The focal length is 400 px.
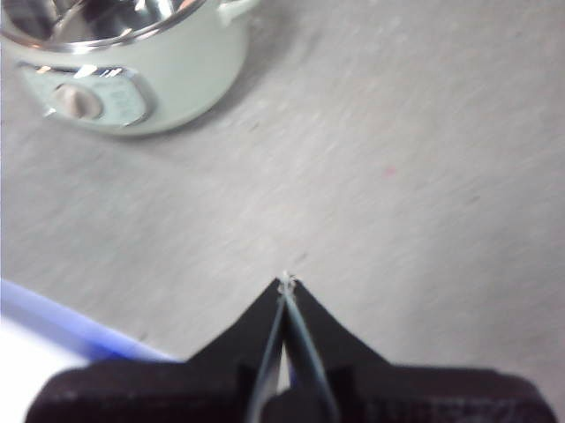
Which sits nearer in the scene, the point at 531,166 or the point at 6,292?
the point at 6,292

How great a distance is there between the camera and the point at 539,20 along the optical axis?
1.663ft

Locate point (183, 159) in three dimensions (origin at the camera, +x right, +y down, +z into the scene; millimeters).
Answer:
(-116, -56, 435)

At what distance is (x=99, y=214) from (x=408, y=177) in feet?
1.05

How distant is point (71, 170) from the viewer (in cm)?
43.2

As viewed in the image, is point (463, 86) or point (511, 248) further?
point (463, 86)

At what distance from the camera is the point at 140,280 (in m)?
0.38

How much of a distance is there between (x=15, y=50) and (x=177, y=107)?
0.14 metres

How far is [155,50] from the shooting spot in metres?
0.34

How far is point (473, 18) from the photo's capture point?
512 mm

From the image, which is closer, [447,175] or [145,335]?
[145,335]

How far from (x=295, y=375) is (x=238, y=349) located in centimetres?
2.1

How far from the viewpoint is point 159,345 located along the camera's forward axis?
0.35 m

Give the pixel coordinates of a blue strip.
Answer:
[62,322]

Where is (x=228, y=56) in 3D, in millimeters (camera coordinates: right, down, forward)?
(-63, -157, 408)

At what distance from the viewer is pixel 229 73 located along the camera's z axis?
427 millimetres

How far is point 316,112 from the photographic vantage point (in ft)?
1.50

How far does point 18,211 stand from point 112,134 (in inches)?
4.88
